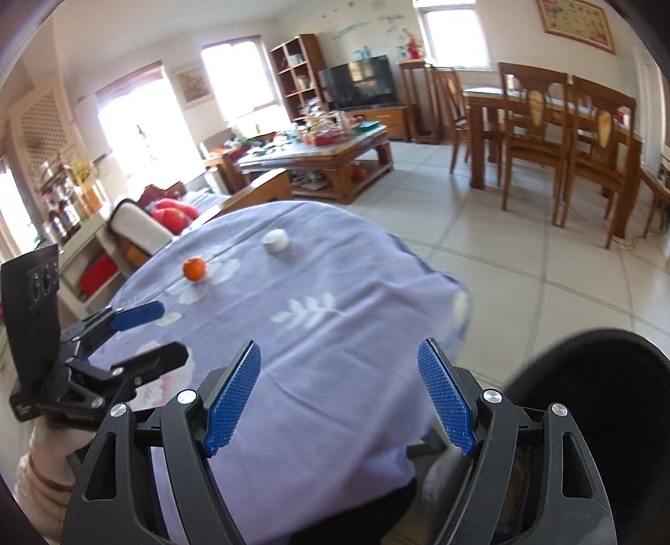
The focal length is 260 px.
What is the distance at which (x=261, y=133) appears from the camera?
3.35 metres

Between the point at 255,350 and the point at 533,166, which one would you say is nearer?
the point at 255,350

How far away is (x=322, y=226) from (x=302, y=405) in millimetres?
252

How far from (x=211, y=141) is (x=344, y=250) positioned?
3.82 meters

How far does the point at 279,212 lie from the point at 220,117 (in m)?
3.89

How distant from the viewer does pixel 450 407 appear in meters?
0.08

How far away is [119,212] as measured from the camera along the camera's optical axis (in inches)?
30.98

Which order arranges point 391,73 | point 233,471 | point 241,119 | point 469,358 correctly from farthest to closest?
1. point 241,119
2. point 391,73
3. point 469,358
4. point 233,471

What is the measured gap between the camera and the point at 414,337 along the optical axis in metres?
0.21

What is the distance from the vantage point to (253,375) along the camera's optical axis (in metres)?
0.10

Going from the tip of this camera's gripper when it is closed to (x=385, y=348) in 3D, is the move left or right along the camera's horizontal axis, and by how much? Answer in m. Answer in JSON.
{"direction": "right", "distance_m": 0.040}

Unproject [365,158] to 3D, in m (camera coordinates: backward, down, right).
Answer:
(-2.348, -1.206, 0.293)

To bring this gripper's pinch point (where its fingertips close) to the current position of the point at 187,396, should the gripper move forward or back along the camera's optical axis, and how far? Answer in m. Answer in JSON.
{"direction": "back", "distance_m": 0.061}

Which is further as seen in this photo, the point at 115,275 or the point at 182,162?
the point at 182,162

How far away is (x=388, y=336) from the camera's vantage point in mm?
211

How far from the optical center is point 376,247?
0.30 metres

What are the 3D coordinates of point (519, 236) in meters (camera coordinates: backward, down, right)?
(-1.263, -0.272, 1.108)

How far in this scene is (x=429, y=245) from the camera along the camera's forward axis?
1.40 metres

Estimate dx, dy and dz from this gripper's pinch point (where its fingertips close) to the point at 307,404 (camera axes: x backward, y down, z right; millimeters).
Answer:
(-55, 58, -23)

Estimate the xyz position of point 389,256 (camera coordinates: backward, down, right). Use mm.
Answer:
(-287, -28, 61)

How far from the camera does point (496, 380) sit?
2.542ft

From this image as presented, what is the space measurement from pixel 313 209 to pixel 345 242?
119 mm

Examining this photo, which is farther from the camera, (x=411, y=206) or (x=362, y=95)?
(x=362, y=95)

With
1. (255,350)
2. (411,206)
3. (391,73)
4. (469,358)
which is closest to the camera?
(255,350)

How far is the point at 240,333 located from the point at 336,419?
14.6cm

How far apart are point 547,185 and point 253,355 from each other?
2.53 metres

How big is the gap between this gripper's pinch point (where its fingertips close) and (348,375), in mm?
76
